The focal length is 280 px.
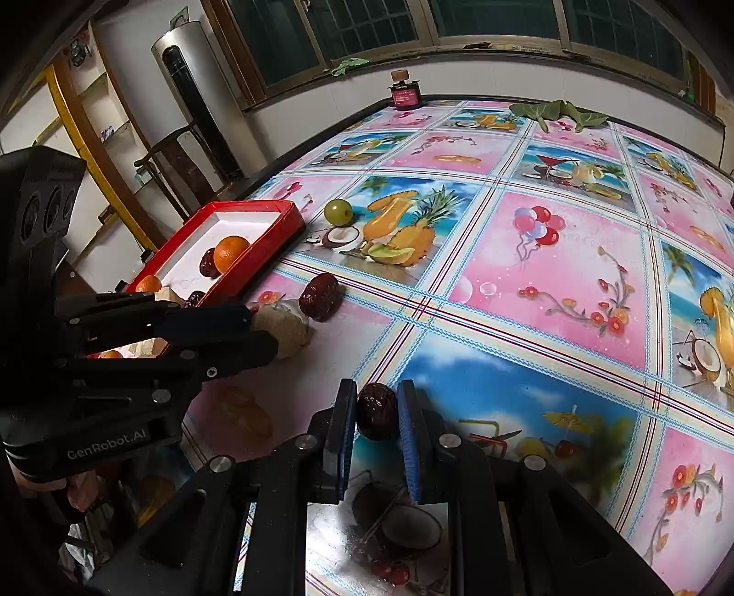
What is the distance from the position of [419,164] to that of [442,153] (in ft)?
0.117

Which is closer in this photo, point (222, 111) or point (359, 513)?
point (359, 513)

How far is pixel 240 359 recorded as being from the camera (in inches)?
4.67

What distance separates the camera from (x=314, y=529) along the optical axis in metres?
0.099

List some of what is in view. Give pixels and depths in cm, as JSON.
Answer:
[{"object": "wooden chair", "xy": [179, 156], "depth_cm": 114.4}, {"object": "dark red date", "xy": [376, 411], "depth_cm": 11.3}]

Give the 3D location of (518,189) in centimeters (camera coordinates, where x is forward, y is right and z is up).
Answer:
(20.4, 12.5, 10.9)

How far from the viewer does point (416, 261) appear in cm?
18.3

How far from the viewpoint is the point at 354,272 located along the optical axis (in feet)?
0.636

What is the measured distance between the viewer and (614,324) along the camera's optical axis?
11.5cm

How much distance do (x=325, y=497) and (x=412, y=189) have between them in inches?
9.77

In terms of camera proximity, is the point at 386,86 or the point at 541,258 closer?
the point at 541,258

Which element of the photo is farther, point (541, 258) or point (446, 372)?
point (541, 258)

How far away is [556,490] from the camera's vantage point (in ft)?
0.173

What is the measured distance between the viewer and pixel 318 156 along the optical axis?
15.15 inches

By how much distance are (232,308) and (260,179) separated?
0.355 metres

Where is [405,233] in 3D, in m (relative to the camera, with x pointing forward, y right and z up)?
(0.204, 0.023, 0.061)

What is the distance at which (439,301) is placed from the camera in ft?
0.520

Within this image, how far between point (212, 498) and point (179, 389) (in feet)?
0.156
